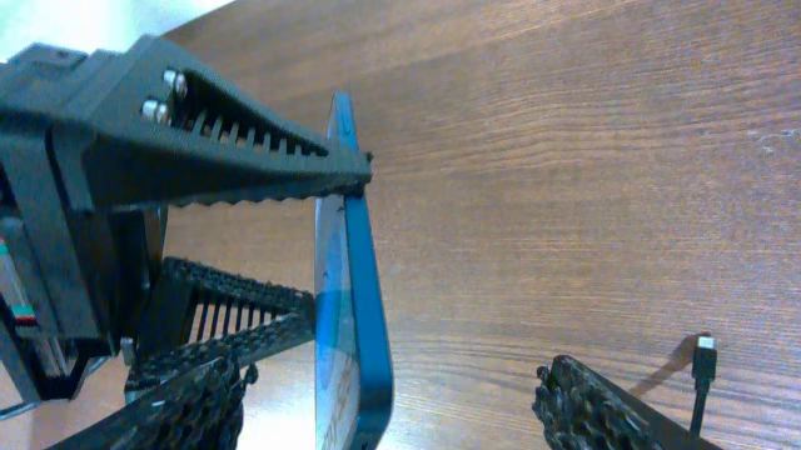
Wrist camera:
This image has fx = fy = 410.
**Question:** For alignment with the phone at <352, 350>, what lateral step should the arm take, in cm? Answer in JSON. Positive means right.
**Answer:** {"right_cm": -1.0}

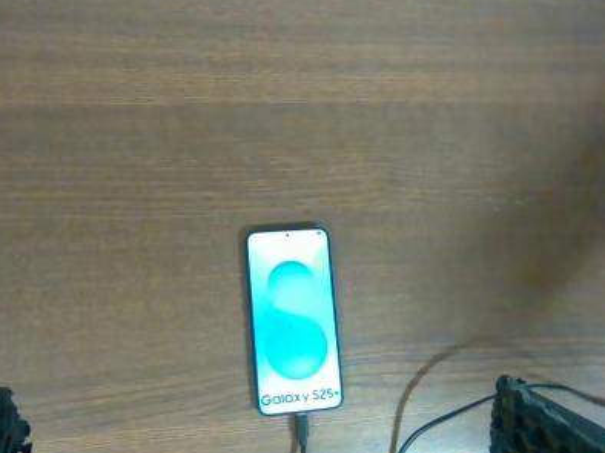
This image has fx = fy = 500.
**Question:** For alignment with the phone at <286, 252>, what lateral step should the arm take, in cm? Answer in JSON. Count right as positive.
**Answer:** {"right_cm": 2.4}

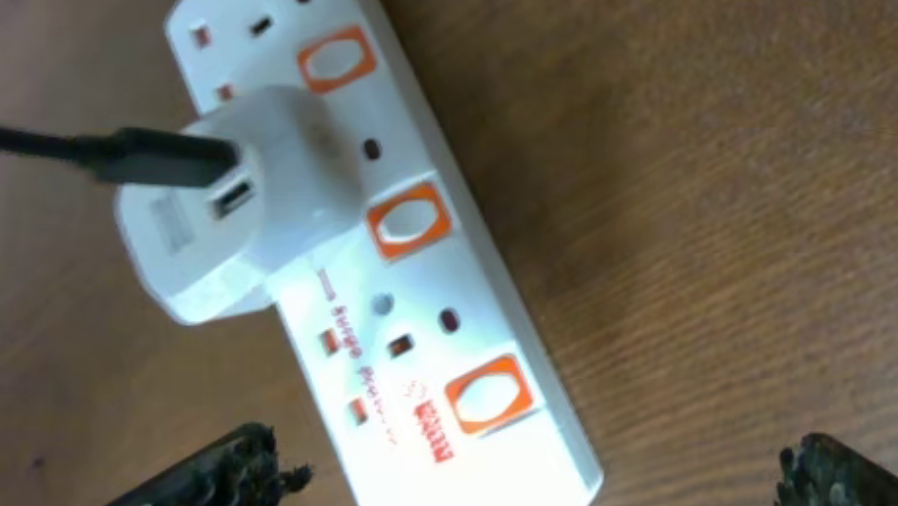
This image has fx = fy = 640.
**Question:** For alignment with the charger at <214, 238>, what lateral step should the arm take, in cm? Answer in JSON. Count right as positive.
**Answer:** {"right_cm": -8.5}

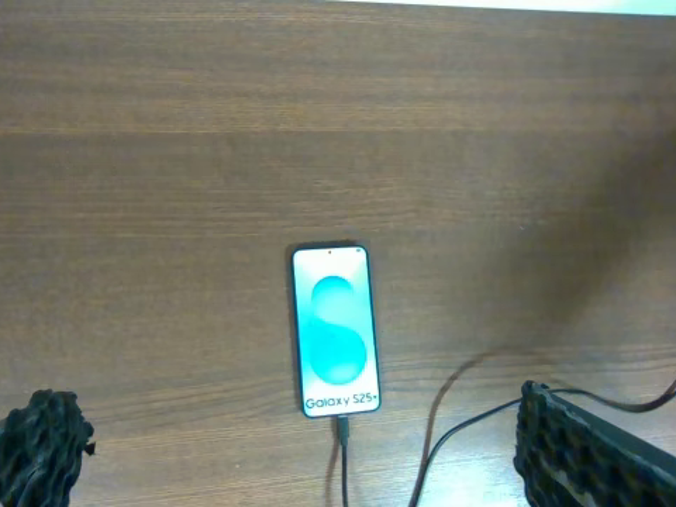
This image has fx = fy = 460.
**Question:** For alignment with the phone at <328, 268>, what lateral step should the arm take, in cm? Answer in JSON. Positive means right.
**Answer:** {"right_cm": 2.4}

